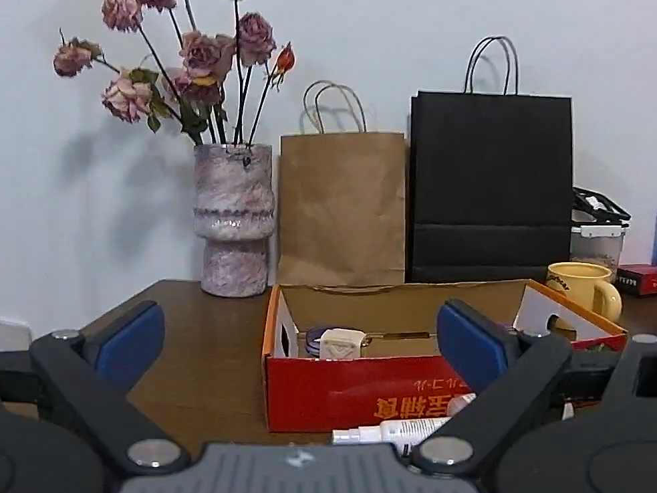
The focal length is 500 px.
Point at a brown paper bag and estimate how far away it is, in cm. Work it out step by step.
Position in the image: (339, 182)
Opposite edges: (278, 183), (405, 184)
Span in the image = √((405 - 278)² + (184 - 183)²) = 127 px
Physical span ≈ 20.5 cm
Depth = focal length · physical span / span in the image = 500 · 20.5 / 127 = 80.7 cm
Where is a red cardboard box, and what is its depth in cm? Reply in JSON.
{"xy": [399, 379], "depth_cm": 35.9}
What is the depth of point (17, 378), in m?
0.080
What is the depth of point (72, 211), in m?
0.912
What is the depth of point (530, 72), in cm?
78.9
